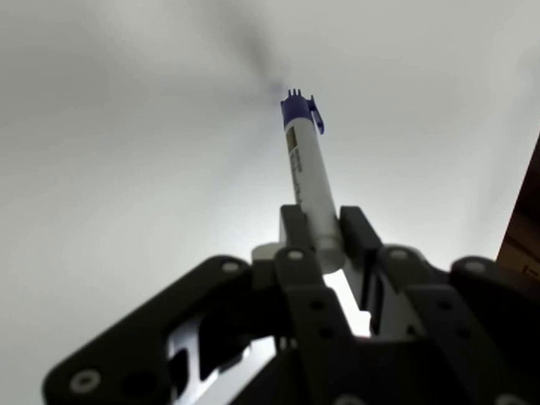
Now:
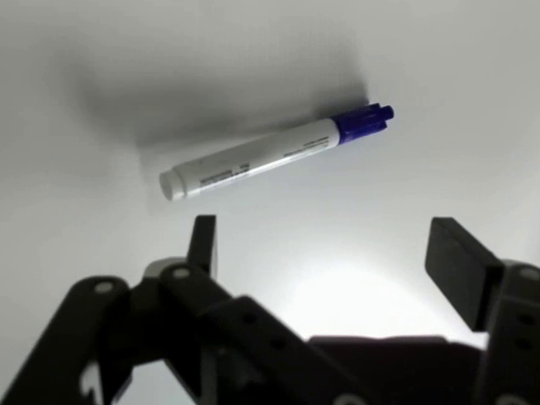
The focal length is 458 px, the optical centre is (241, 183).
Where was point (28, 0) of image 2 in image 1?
out of view
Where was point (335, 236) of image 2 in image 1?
[274, 198]
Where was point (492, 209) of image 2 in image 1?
[433, 171]
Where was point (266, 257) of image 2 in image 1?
[206, 218]
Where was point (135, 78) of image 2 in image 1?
[61, 56]
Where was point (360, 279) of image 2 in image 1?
hidden
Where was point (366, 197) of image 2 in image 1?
hidden
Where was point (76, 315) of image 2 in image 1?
on the gripper
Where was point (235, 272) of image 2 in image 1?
[176, 232]
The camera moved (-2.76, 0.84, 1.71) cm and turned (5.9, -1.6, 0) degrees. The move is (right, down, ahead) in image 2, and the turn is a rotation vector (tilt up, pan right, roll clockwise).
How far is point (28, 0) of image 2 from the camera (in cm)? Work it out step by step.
Same point in image 1: out of view, so can't triangulate
Estimated depth ≈ 15.0 cm
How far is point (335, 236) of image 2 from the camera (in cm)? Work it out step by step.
Same point in image 1: (274, 198)
Lens distortion: small
With the camera's turn undone = (274, 198) rotated by (-5.9, 1.6, 0) degrees = (287, 246)
Disparity in x = 287 - 335 = -48 px
Pixels from centre = 287 - 241 = 46 px
Depth = (focal length * move right - pixels from centre * move ahead) / disparity = (458 * (-2.76) - 46 * 1.71) / (-48) = (-1264.08 - 78.66) / (-48) = -1342.74 / (-48) = 28.0 cm
